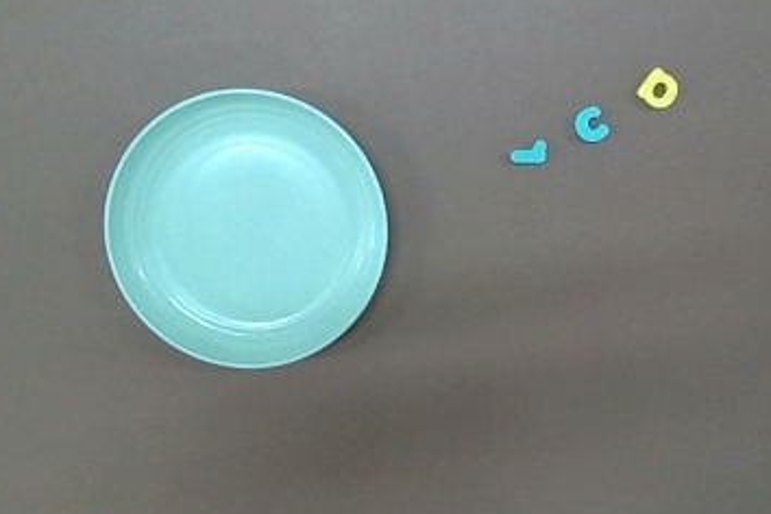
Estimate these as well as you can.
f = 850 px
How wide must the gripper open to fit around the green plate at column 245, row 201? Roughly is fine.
about 20 cm

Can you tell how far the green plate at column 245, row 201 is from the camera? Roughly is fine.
about 61 cm

